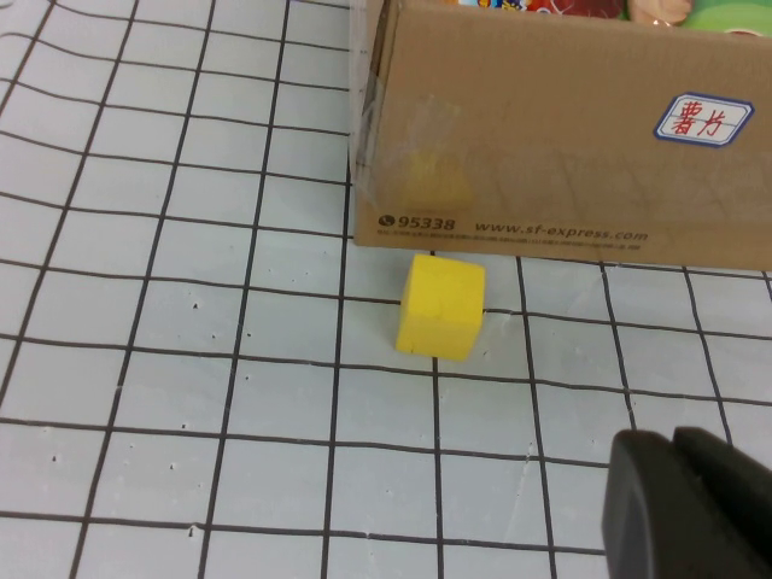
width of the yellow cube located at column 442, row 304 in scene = 3.9 cm.
